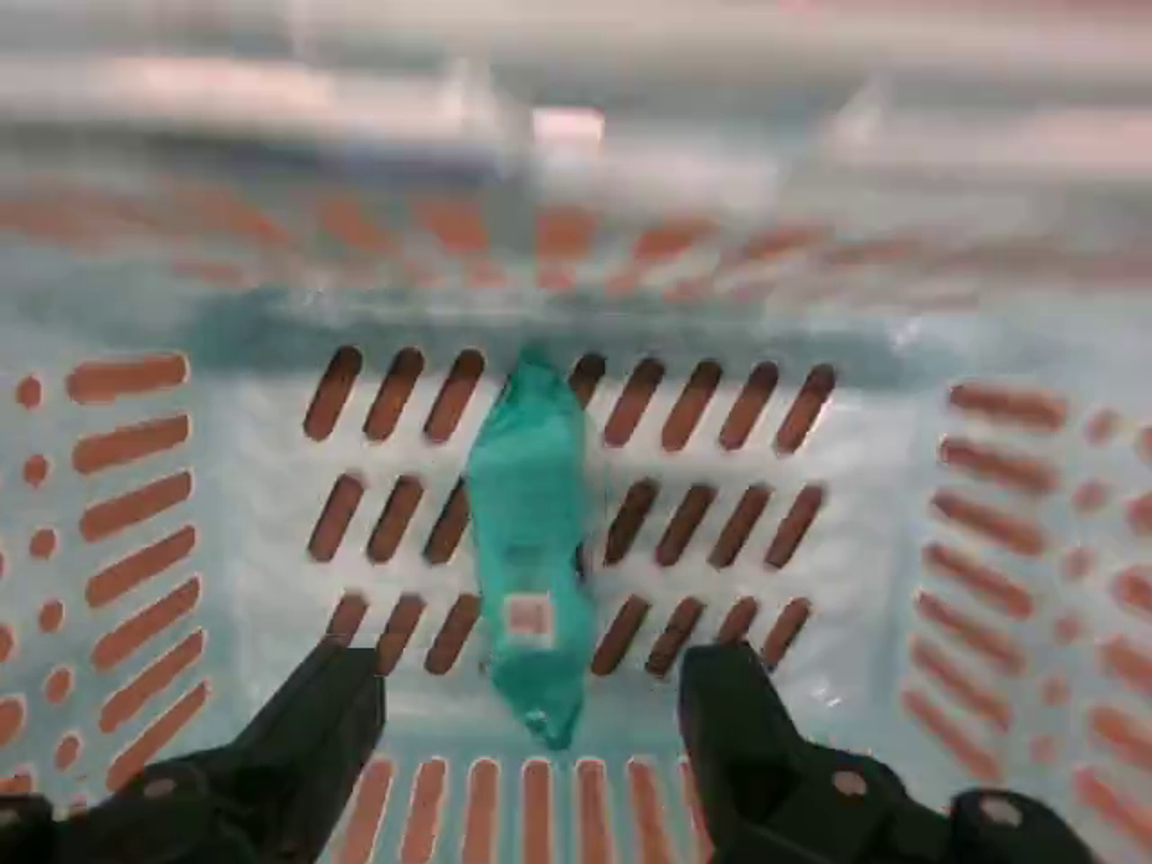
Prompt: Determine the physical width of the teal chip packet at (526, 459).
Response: 33 mm

